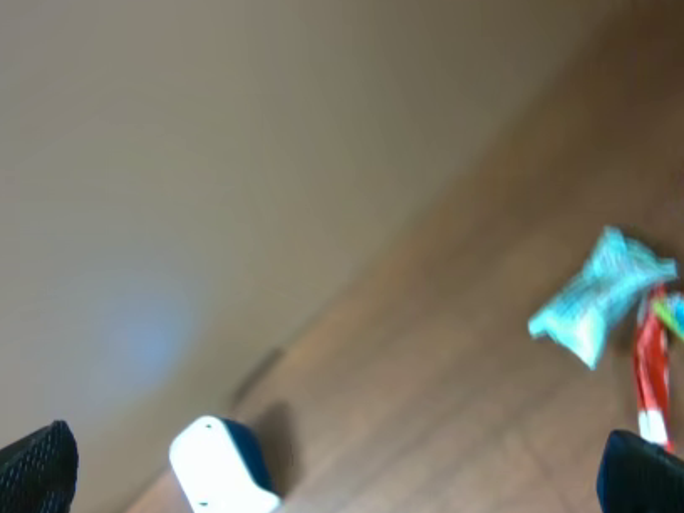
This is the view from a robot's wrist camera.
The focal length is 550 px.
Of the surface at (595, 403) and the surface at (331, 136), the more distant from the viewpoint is the surface at (331, 136).
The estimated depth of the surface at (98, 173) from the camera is 51 centimeters.
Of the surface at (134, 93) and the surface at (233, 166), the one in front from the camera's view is the surface at (134, 93).
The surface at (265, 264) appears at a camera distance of 67 centimeters.
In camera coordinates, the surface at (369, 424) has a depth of 64 centimeters.
